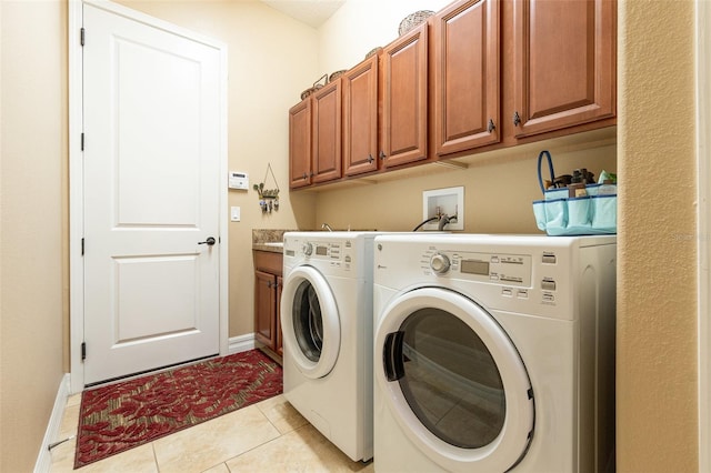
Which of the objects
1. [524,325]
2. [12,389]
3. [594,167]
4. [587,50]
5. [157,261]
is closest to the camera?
[524,325]

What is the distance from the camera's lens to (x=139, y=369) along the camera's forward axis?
2072mm

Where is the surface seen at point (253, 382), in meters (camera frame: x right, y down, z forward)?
(-0.64, 0.91, 1.98)

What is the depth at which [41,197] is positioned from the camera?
137 cm

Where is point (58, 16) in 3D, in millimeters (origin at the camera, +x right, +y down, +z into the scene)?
(-1652, -1226, 1760)

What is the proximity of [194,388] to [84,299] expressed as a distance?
86 centimetres

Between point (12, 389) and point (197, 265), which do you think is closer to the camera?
point (12, 389)

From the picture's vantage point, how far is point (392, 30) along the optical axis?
2.18 m

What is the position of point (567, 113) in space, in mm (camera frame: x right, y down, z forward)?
(758, -440, 1134)

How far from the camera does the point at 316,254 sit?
1.42 meters

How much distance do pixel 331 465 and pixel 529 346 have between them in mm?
998

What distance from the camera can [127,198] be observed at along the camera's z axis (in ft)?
6.73

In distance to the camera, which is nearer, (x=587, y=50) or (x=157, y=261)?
(x=587, y=50)

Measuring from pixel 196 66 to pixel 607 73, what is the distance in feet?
8.08

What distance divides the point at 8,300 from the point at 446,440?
4.30 ft

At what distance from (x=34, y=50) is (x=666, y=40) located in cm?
198

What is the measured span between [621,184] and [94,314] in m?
2.57

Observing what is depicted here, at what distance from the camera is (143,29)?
6.91 ft

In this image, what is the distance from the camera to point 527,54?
47.9 inches

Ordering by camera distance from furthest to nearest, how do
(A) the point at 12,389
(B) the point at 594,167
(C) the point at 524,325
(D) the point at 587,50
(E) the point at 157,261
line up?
(E) the point at 157,261 > (B) the point at 594,167 > (D) the point at 587,50 > (A) the point at 12,389 > (C) the point at 524,325

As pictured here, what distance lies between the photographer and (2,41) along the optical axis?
0.87 meters

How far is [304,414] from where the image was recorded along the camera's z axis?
1492mm

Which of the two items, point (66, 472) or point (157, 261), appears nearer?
point (66, 472)
